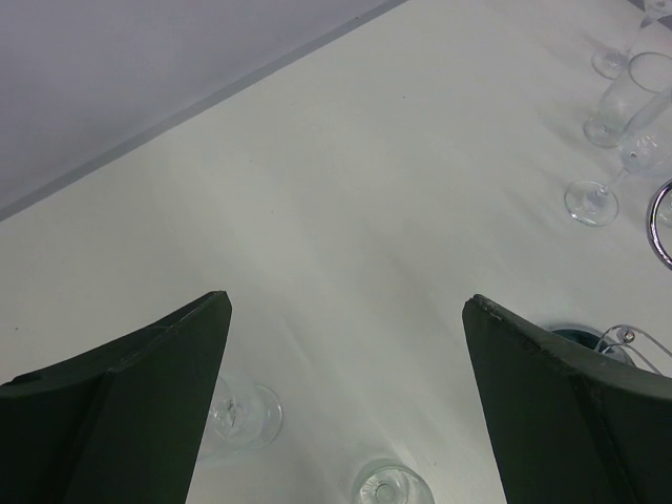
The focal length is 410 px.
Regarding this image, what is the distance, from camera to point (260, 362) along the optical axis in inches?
19.12

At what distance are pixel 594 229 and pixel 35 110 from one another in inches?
29.09

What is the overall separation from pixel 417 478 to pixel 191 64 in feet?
2.029

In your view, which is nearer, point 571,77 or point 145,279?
point 145,279

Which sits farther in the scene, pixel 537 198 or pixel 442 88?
pixel 442 88

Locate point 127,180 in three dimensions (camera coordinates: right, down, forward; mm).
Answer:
(-307, -104, 585)

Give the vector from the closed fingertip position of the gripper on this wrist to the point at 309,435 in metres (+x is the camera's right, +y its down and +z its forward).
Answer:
(-0.037, 0.184, 0.306)

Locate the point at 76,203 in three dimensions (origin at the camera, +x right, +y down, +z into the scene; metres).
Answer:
(-0.374, -0.070, 0.573)

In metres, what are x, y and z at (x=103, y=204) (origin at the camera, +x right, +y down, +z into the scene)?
(-0.334, -0.068, 0.571)

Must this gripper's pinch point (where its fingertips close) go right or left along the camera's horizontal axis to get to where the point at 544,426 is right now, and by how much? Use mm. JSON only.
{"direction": "right", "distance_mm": 43}

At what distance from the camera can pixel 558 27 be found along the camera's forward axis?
67.5 cm

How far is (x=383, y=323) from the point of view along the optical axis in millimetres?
500

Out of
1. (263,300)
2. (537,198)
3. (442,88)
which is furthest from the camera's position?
(442,88)

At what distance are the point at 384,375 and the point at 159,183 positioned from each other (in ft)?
1.335

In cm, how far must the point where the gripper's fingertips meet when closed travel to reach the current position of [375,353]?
35.4

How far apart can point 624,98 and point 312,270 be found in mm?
470

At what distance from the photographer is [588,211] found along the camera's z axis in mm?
545

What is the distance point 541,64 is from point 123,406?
74.8 centimetres

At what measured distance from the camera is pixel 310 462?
445mm

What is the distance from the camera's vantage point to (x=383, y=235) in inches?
21.36

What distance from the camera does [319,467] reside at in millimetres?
443

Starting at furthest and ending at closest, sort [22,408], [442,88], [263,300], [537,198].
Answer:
[442,88], [537,198], [263,300], [22,408]

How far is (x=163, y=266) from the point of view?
53.4cm

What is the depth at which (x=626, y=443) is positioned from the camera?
0.205ft

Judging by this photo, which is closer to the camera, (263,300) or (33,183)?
(263,300)

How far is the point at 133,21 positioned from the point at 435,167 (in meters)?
0.431

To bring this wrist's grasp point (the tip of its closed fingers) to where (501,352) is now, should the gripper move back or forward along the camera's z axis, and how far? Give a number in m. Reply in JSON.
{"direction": "back", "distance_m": 0.036}
